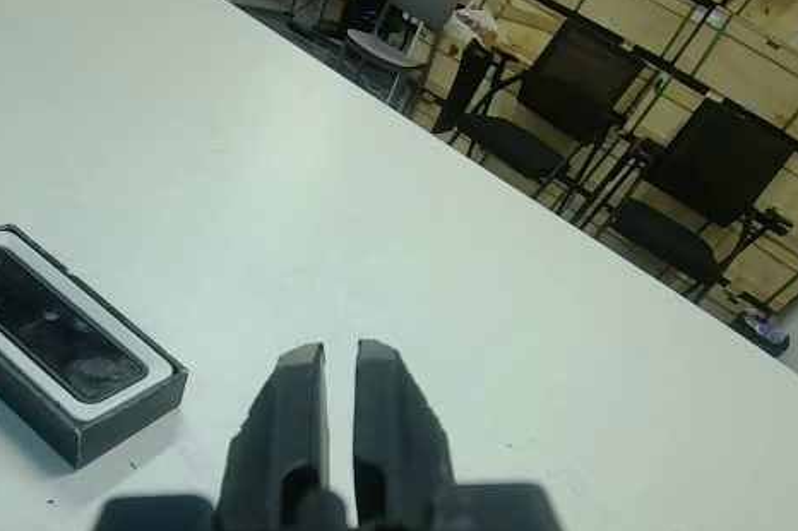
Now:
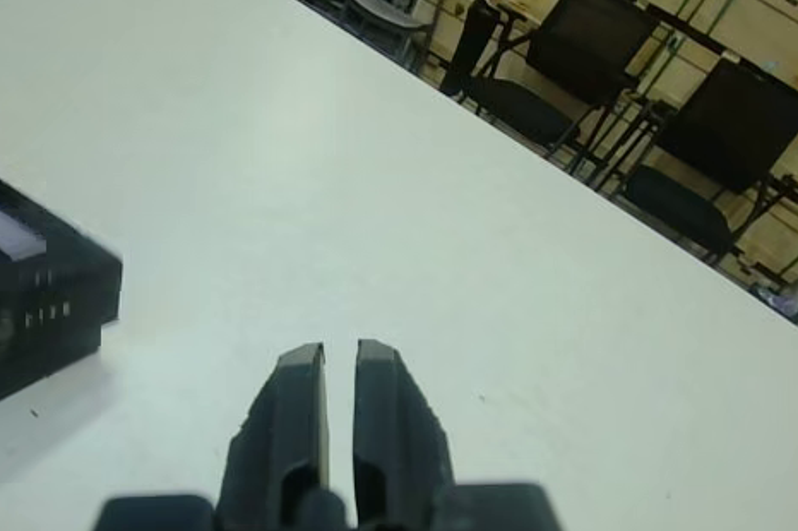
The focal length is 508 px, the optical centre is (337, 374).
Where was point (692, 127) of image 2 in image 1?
[678, 163]
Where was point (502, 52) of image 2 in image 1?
[495, 91]
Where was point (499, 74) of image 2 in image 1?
[492, 112]
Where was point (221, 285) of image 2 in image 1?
[277, 343]
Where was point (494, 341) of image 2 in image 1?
[518, 390]
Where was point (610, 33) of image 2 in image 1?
[598, 74]
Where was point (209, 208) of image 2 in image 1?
[259, 268]
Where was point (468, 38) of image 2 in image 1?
[462, 77]
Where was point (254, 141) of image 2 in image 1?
[290, 200]
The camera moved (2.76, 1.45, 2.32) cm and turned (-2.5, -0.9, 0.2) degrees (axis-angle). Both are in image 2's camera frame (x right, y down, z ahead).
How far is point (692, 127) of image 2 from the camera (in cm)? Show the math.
Same point in image 1: (678, 163)
Lens distortion: small
With the camera's turn undone = (678, 163) rotated by (2.5, 0.9, -0.2) degrees = (696, 133)
Shift in y = 133 - 127 = 6 px, too small to triangulate
Estimated depth: about 190.2 cm
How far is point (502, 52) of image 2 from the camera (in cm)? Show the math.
Same point in image 1: (495, 91)
Lens distortion: small
With the camera's turn undone = (495, 91) rotated by (2.5, 0.9, -0.2) degrees = (507, 59)
Shift in y = 59 - 52 = 7 px, too small to triangulate
Estimated depth: about 209.7 cm
